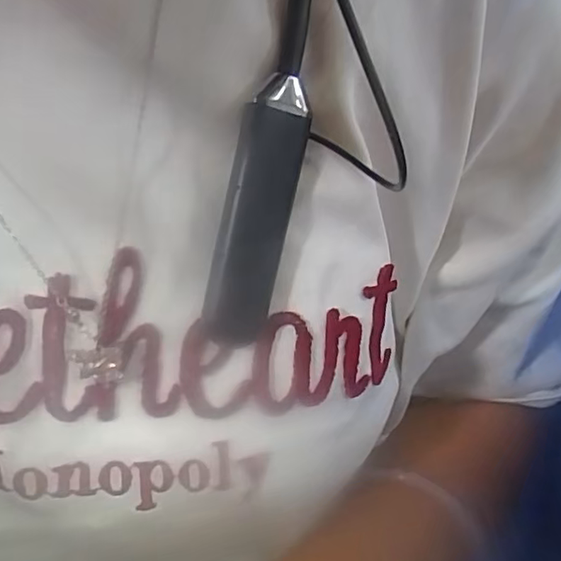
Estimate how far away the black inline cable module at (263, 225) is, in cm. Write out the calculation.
Edges: (286, 76), (229, 341)
Real span: about 7.3 cm
Apparent span = sqrt((286 - 229)^2 + (341 - 76)^2) = 271 px
Focal length: about 560 px
Depth = focal length * real span / apparent span = 560 * 7.3 / 271 = 15.1 cm
